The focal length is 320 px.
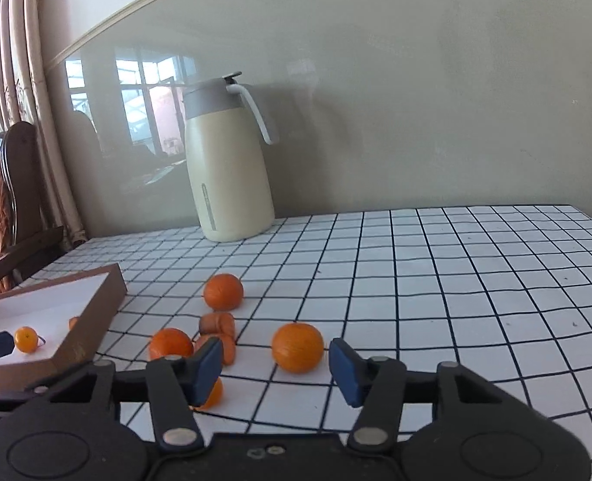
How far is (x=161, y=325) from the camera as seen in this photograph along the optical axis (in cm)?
32.3

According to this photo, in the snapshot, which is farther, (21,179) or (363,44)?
(21,179)

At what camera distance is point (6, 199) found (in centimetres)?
60.8

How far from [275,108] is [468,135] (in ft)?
1.158

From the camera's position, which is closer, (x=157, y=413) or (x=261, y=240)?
(x=157, y=413)

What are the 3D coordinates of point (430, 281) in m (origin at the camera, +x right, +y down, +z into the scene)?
(0.143, 0.040, 0.319)

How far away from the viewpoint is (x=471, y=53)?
43.8 centimetres

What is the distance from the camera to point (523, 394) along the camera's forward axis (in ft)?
0.522

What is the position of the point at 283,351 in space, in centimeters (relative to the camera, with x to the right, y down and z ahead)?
(-0.9, 7.9, 22.1)

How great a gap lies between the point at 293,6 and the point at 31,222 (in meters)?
0.829

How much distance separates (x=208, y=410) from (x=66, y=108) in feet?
2.934

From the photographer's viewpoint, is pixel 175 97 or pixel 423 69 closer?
pixel 423 69

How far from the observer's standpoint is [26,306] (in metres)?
0.377

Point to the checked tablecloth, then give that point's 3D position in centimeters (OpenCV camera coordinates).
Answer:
(457, 286), at (16.7, 4.4, 30.1)

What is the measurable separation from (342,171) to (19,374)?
0.569m

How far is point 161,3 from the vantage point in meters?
0.528

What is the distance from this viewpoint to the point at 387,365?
0.088 meters

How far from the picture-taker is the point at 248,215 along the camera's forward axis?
524 millimetres
